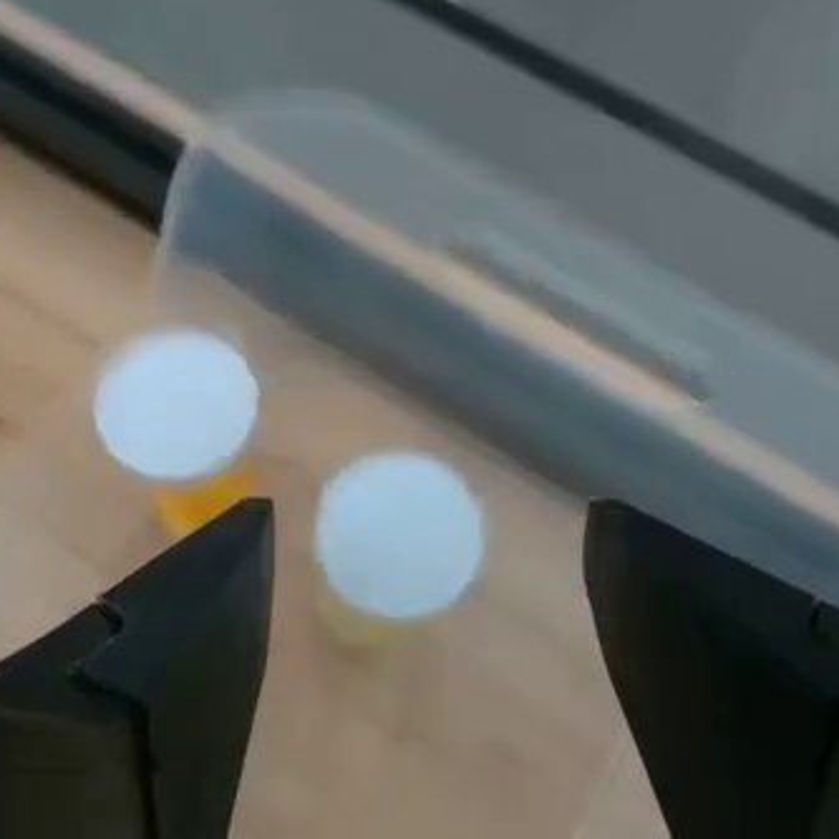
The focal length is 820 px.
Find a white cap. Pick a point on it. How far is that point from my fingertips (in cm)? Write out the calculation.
Where the fingertips would meet: pixel (445, 530), depth ≈ 10.9 cm
White cap: pixel (175, 396), depth ≈ 12.9 cm
Ahead = object depth - fingertip depth = 12.9 - 10.9 = 2.0 cm
Right of the fingertips ≈ -4.1 cm
Down from the fingertips ≈ -1.8 cm
Total distance = sqrt(ahead^2 + right^2 + down^2) = sqrt(2.0^2 + (-4.1)^2 + (-1.8)^2) = 4.9 cm
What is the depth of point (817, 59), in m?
0.953
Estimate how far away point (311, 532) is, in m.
0.191
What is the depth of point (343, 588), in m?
0.117
